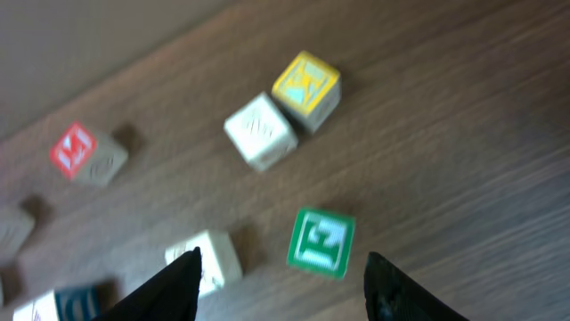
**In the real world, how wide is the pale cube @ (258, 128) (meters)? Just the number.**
0.034

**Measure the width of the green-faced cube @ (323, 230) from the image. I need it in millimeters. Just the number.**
30

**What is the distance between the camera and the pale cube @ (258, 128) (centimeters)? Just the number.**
17.4

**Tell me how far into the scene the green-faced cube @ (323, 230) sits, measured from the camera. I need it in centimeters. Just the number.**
14.8

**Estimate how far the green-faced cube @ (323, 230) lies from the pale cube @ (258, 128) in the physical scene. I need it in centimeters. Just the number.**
7.0

